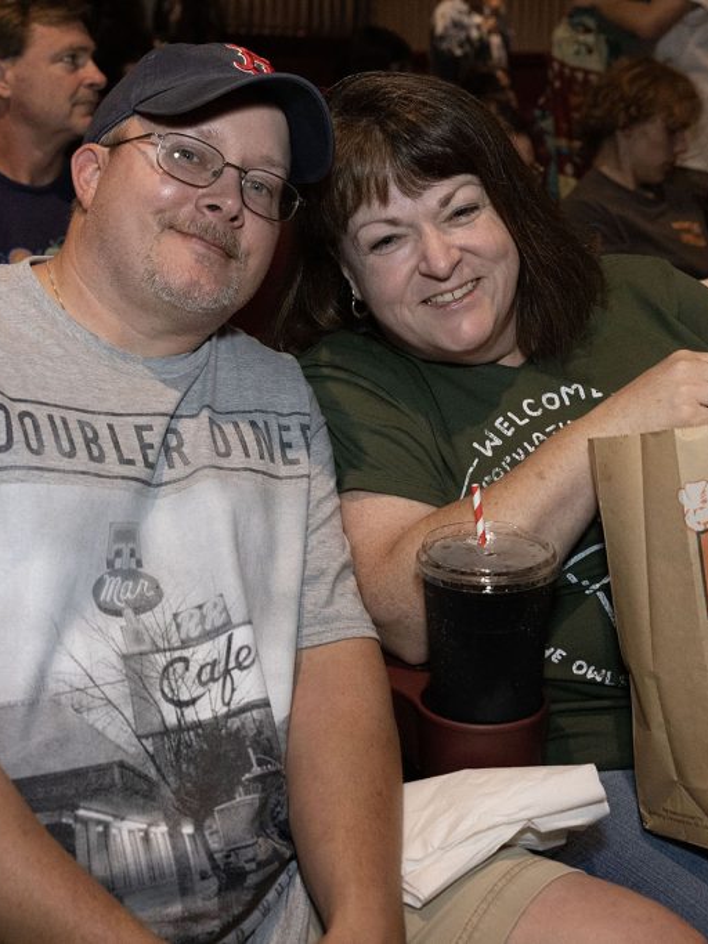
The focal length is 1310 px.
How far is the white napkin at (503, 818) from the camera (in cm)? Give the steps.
Opposite edges: (402, 864), (599, 774)
True size ≈ 22.2 cm
Apparent size = √((599 − 402)² + (864 − 774)²) = 217 px
Depth = focal length × true size ÷ apparent size = 1310 × 22.2 ÷ 217 = 134.0 cm
